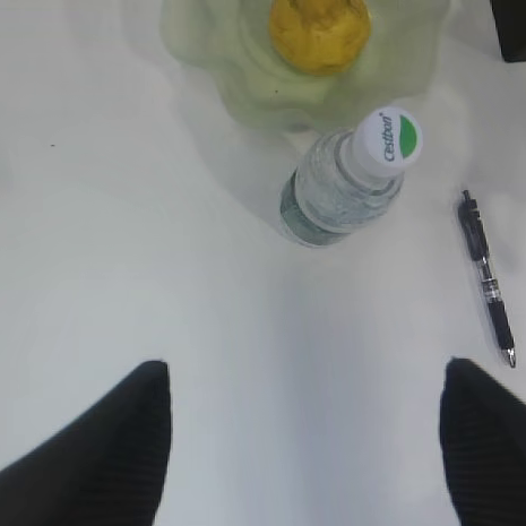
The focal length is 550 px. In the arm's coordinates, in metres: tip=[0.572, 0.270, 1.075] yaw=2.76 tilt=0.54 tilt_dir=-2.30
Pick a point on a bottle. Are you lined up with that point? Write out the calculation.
Bottle: pixel (345, 183)
Going straight down, the gripper lands at: (221, 348)
Offset right in the picture ≈ 0.055 m
Offset up in the picture ≈ 0.091 m
Picture right, in the arm's axes = (cos(yaw), sin(yaw)) = (cos(2.76), sin(2.76)) = (-0.928, 0.372)
Picture up, in the arm's axes = (-sin(yaw), cos(yaw)) = (-0.372, -0.928)
Move = offset right * picture right + offset up * picture up = 0.055 * (-0.928, 0.372) + 0.091 * (-0.372, -0.928) = (-0.085, -0.064) m
Goal = tip + move = (0.572, 0.270) + (-0.085, -0.064) = (0.487, 0.206) m
Distance to move = sqrt((-0.085)^2 + (-0.064)^2) = 0.106 m
Lined up (within 0.02 m)? 0.106 >= 0.02, so no
